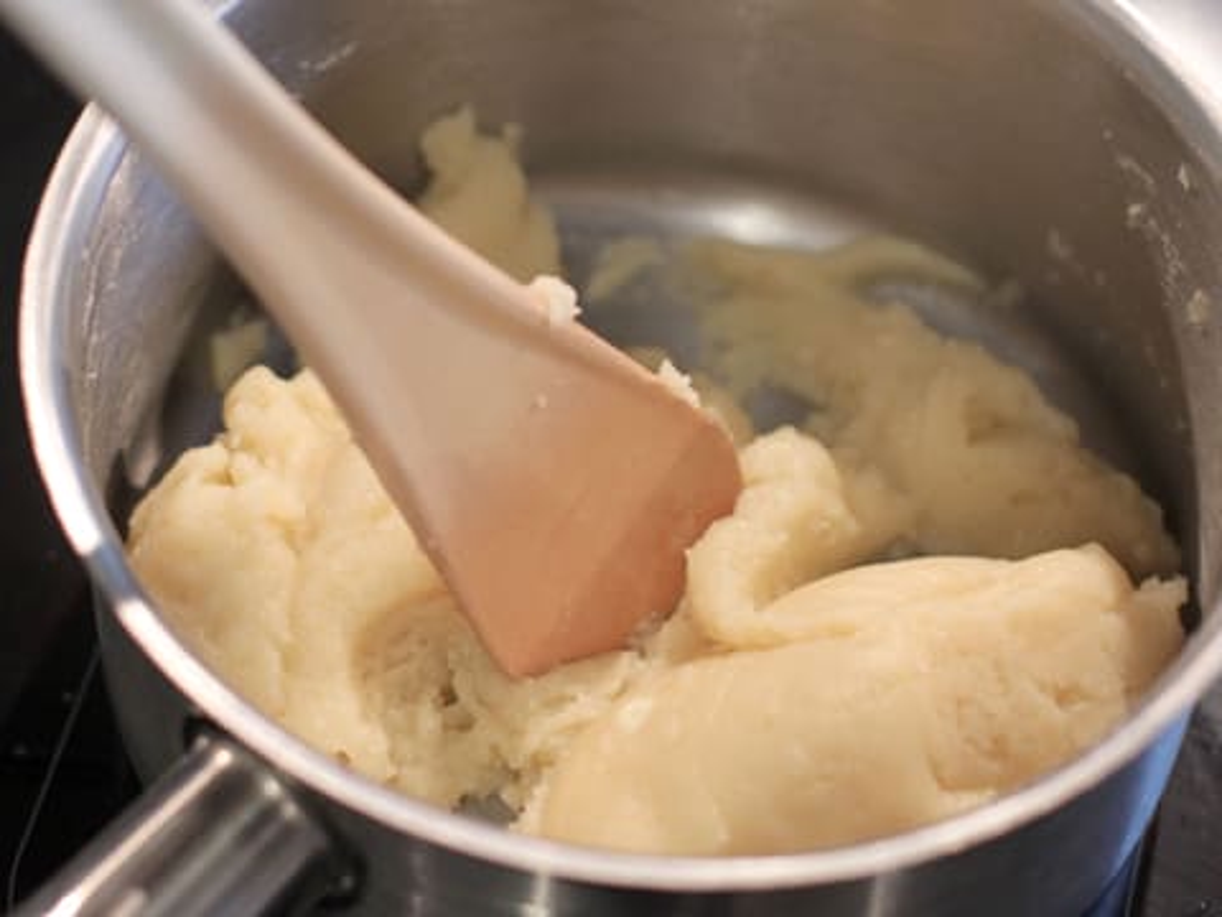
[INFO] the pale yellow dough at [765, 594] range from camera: 39.4 cm
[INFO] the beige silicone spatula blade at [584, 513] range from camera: 37.8 cm
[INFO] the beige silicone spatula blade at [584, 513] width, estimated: 4.5 cm
